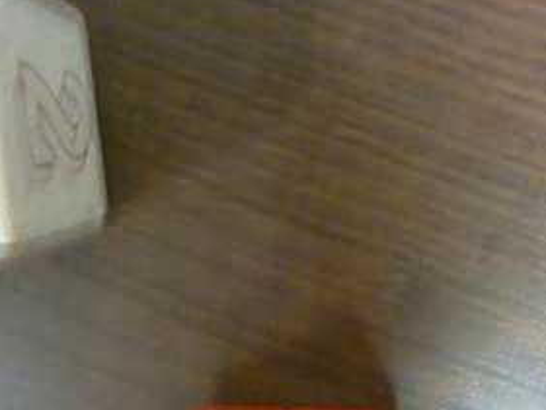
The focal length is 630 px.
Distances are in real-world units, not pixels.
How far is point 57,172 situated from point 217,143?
26 mm

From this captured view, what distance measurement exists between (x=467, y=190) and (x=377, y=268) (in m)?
0.018

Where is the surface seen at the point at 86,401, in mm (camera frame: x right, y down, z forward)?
(-31, 33, 105)

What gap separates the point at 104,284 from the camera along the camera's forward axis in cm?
10.3

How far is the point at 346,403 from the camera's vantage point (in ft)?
0.330

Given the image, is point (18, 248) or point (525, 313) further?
point (525, 313)

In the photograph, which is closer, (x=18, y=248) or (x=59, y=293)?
(x=18, y=248)

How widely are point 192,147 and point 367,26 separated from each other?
0.106ft

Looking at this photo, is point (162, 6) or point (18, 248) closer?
point (18, 248)

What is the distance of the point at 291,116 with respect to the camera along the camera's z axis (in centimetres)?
9.8

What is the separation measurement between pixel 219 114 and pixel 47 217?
0.032 m

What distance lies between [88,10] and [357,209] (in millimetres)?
52

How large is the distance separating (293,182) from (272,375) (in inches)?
1.24

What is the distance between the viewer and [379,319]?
3.91 inches

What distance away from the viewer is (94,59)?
99 mm

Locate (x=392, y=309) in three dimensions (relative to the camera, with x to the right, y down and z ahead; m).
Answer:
(0.019, 0.016, 0.099)

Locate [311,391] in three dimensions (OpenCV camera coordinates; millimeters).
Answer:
(6, 30, 101)

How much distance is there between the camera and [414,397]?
10.0 centimetres

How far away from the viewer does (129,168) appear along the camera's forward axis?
0.101 meters

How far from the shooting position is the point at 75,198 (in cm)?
8.8

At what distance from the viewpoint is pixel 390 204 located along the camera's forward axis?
0.098m
